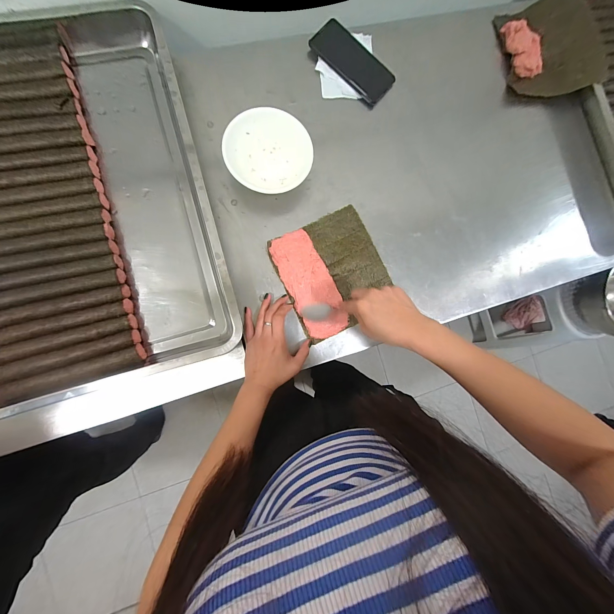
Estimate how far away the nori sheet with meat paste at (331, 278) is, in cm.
48.5
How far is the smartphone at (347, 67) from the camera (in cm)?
52.1
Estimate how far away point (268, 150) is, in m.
0.442
